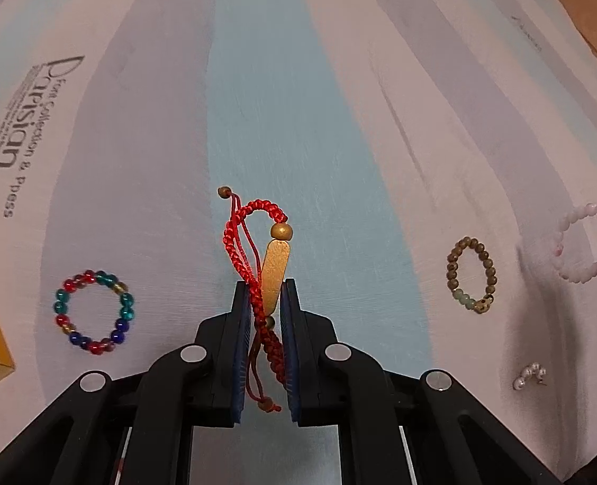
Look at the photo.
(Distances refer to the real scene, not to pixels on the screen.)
As the crow flies, point <28, 90> to point <352, 392> is 48 centimetres.
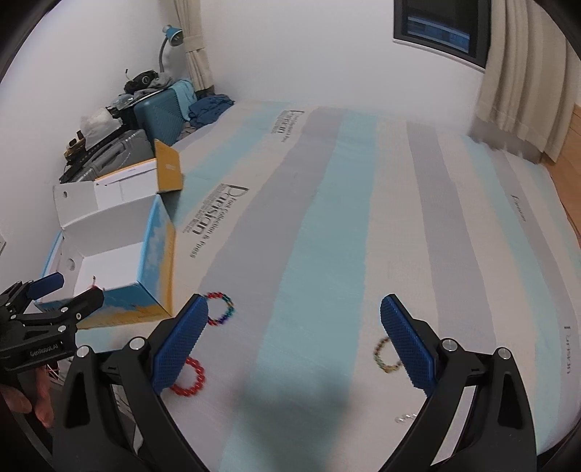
As the crow flies, point <368, 112> to point <319, 73> is 32 centimetres.
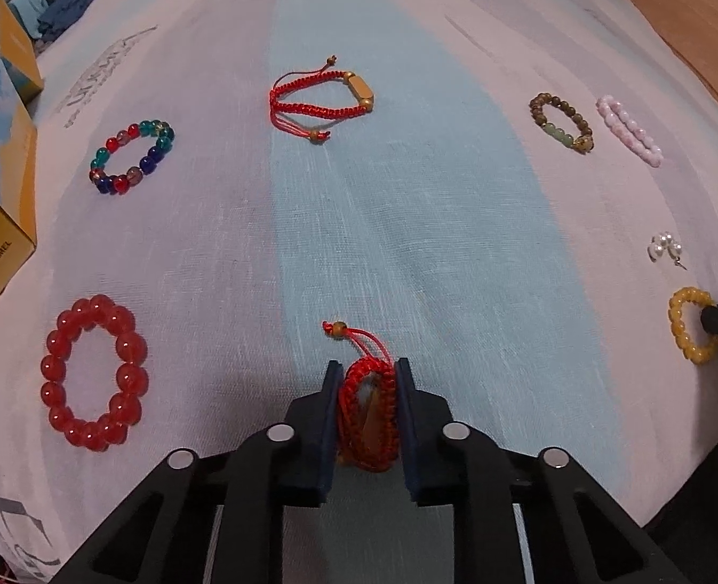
As the crow flies, point <525, 392> to point <112, 348> is 19 centimetres.
